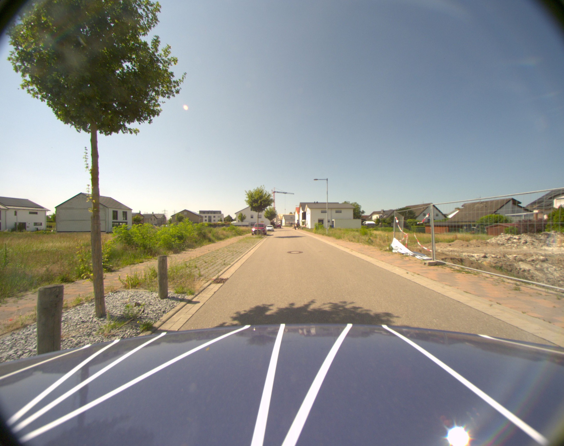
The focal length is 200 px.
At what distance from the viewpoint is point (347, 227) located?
51.6 meters

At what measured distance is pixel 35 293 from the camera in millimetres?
4573

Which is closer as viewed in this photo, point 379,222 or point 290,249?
point 290,249

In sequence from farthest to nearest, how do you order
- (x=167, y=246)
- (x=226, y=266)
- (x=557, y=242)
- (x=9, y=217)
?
1. (x=9, y=217)
2. (x=557, y=242)
3. (x=167, y=246)
4. (x=226, y=266)

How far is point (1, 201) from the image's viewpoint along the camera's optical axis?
48.9 m

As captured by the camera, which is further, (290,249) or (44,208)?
(44,208)

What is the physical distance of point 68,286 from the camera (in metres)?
4.98

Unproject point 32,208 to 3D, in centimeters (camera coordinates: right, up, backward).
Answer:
(-6692, 436, -5286)

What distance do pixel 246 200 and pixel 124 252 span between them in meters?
15.8

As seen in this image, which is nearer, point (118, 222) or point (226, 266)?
point (226, 266)

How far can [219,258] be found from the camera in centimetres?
955

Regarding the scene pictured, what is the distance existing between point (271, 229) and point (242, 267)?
38090 millimetres

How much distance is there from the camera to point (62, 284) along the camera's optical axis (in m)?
4.95

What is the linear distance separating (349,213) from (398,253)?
4758 cm

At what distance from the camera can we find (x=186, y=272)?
265 inches

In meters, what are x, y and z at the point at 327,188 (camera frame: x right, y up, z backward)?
(5.00, 4.12, -22.44)

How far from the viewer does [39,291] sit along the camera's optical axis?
15.4 ft

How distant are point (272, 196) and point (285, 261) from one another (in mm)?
14852

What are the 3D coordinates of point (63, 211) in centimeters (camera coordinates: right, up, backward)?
(-5316, 333, -4800)

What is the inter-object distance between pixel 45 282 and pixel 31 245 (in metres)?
25.1

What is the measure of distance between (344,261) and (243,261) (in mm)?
4474

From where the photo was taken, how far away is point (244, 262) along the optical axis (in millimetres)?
8712

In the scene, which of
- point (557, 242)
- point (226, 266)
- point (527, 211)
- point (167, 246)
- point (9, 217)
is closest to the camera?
point (226, 266)
